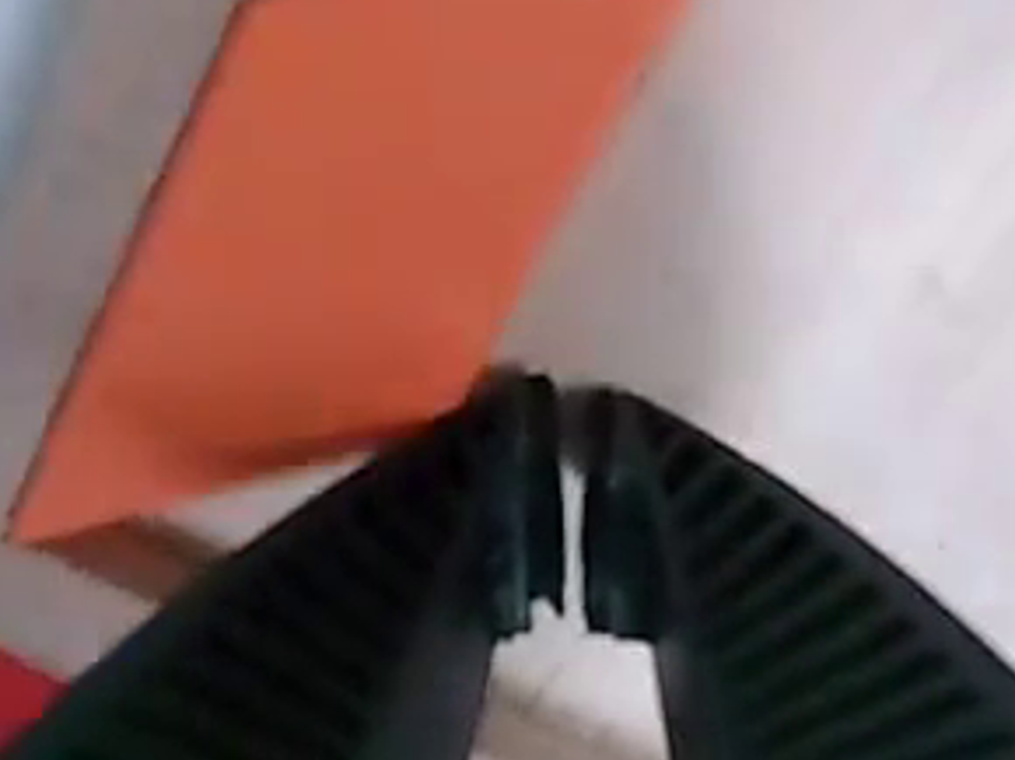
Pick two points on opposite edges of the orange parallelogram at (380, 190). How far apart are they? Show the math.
Real size ≈ 2.6 cm
Opposite edges: (200, 88), (529, 275)
Apparent size = √((529 − 200)² + (275 − 88)²) = 378 px
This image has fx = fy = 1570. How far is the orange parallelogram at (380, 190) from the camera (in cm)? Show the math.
Distance = focal length × real size / apparent size = 1570 × 2.6 / 378 = 10.8 cm
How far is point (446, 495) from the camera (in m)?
0.112
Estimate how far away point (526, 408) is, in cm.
11.8
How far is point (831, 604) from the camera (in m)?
0.100
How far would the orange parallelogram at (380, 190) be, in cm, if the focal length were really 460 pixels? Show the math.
Distance = focal length × real size / apparent size = 460 × 2.6 / 378 = 3.2 cm
